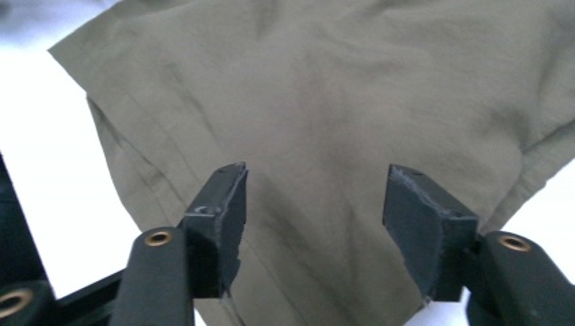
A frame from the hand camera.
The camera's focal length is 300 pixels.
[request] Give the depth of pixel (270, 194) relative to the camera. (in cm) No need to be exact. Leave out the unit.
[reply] 14
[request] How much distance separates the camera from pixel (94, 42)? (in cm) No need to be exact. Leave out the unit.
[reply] 22
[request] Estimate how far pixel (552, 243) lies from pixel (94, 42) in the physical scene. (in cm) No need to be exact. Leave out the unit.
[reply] 30
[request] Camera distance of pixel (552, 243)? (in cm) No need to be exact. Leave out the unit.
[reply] 13
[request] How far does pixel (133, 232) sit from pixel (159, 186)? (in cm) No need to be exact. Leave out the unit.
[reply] 3
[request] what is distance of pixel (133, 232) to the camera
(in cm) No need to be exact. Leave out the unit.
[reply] 15
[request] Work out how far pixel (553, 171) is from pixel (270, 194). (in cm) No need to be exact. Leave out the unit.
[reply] 14
